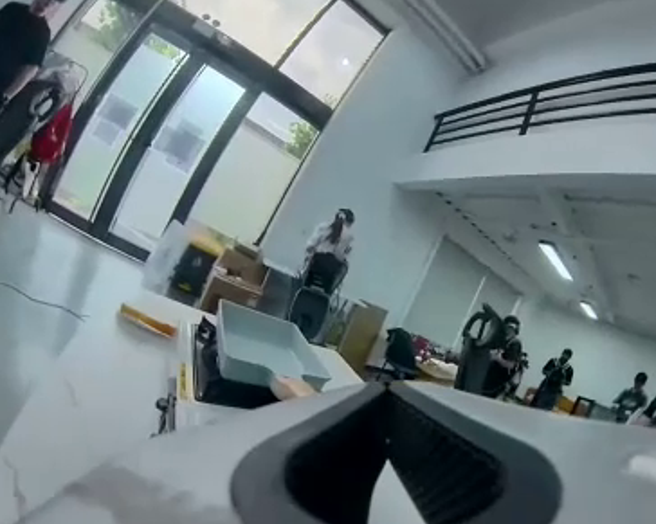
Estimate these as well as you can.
Question: What's the camera depth reading for point (327, 215)?
Answer: 10.6 feet.

Question: What distance is point (231, 123) from the camera at?
Answer: 9.3 feet.

Question: Depth-wise, which is further back, point (150, 278) or point (373, 153)?
Answer: Point (373, 153).

